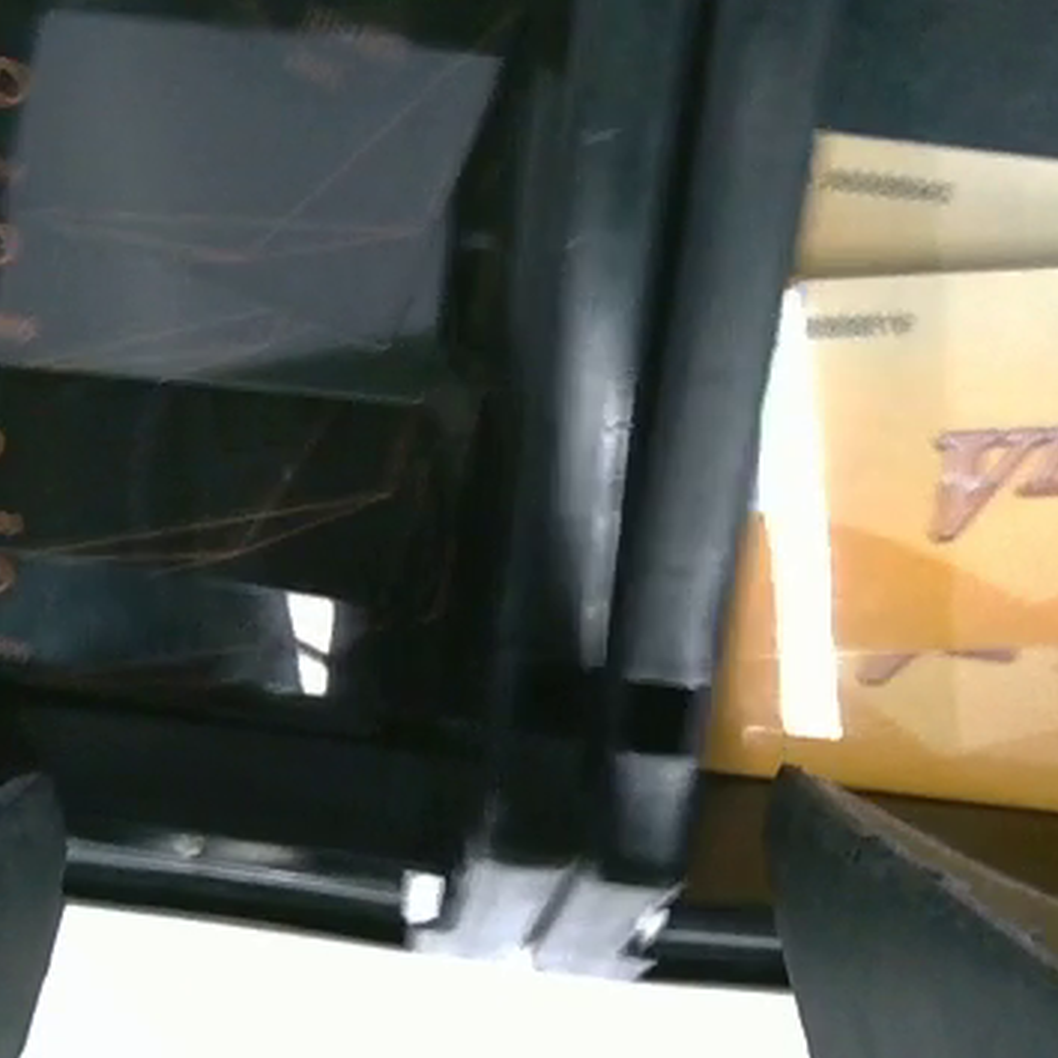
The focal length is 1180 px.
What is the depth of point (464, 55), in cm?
16.4
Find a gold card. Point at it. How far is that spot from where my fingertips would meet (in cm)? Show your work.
Where the fingertips would meet: pixel (418, 799), depth ≈ 14.9 cm
Gold card: pixel (1017, 458), depth ≈ 16.8 cm
Ahead = object depth - fingertip depth = 16.8 - 14.9 = 1.9 cm
Right of the fingertips ≈ 8.6 cm
Down from the fingertips ≈ -4.6 cm
Distance = sqrt(ahead^2 + right^2 + down^2) = sqrt(1.9^2 + 8.6^2 + (-4.6)^2) = 9.9 cm
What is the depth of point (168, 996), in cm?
20.8
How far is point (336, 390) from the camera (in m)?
0.18
